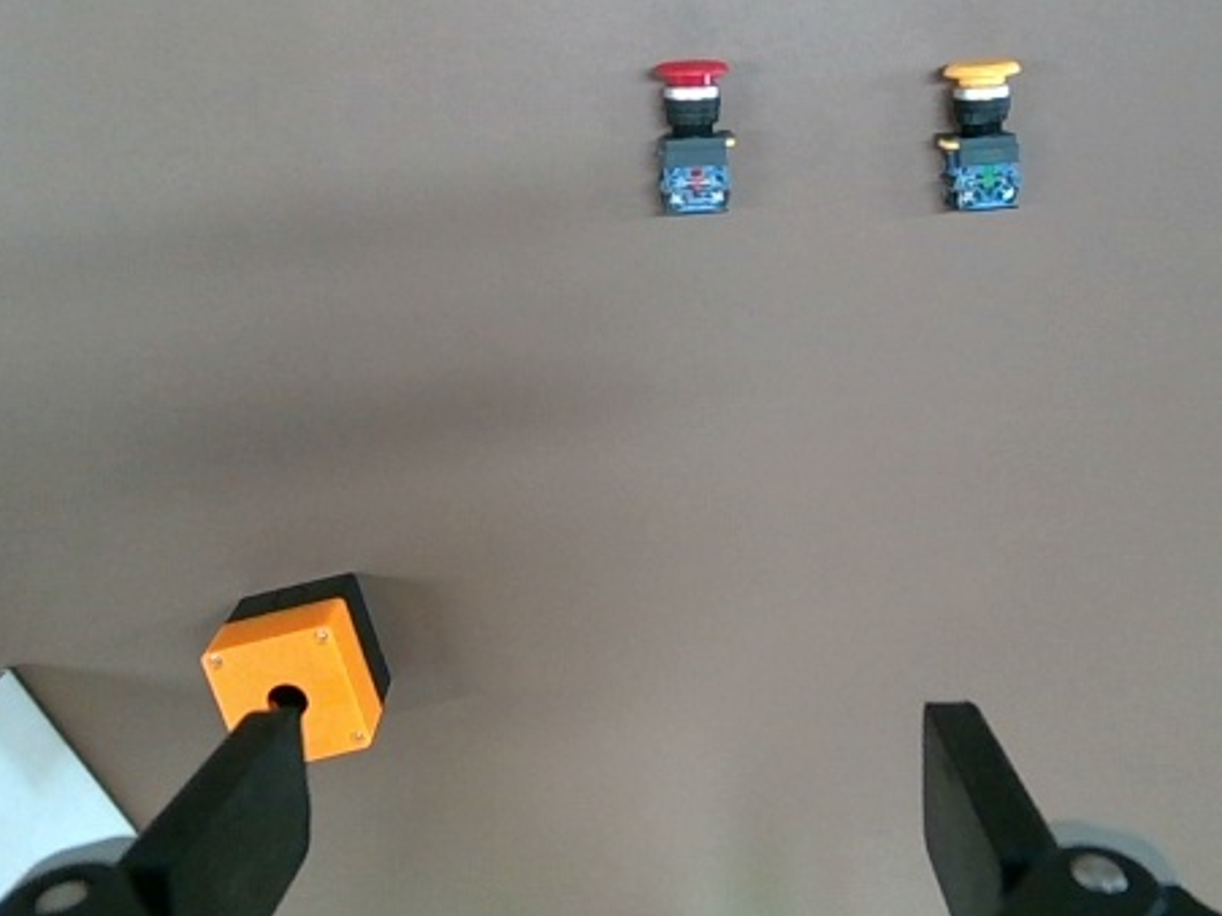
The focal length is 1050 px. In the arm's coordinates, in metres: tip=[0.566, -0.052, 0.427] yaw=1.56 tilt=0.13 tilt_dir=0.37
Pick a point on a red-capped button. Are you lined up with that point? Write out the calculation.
Red-capped button: pixel (686, 69)
Where the gripper would land: (618, 270)
Offset right in the image ~ 0.037 m
Offset up in the image ~ 0.106 m
Image right, in the arm's axes = (cos(yaw), sin(yaw)) = (cos(1.56), sin(1.56)) = (0.011, 1.000)
Image up, in the arm's axes = (-sin(yaw), cos(yaw)) = (-1.000, 0.011)
Move = offset right * image right + offset up * image up = 0.037 * (0.011, 1.000) + 0.106 * (-1.000, 0.011) = (-0.106, 0.038) m
Goal = tip + move = (0.566, -0.052) + (-0.106, 0.038) = (0.460, -0.014) m
Distance to move = sqrt((-0.106)**2 + 0.038**2) = 0.113 m
Lined up (within 0.02 m)? 0.113 >= 0.02, so no
